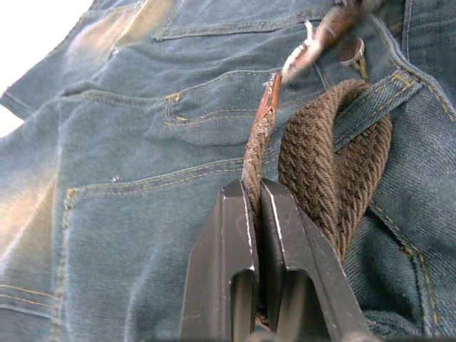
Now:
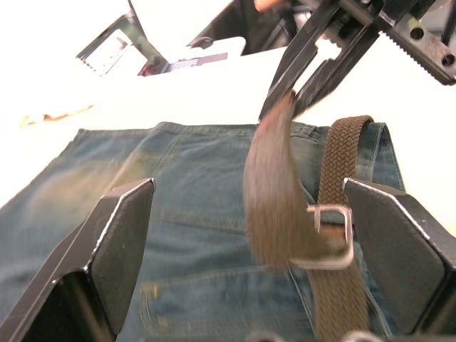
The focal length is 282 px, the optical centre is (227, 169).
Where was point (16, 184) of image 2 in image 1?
[54, 42]
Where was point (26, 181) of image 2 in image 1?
[63, 37]
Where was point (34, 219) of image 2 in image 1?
[72, 63]
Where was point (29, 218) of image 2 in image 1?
[68, 64]
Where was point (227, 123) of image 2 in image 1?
out of view
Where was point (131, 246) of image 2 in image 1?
on the gripper
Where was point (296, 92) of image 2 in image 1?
out of view
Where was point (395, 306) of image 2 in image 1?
on the gripper
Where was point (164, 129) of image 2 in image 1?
out of view
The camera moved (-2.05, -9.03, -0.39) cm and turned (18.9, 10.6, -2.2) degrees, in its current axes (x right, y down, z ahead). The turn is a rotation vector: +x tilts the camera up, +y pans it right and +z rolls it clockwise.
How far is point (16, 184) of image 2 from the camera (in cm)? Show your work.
In image 1: (54, 42)
Lens distortion: too large to triangulate
Depth ≈ 41.8 cm
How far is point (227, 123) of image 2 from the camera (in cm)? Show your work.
In image 1: out of view, so can't triangulate
Depth ≈ 40.2 cm
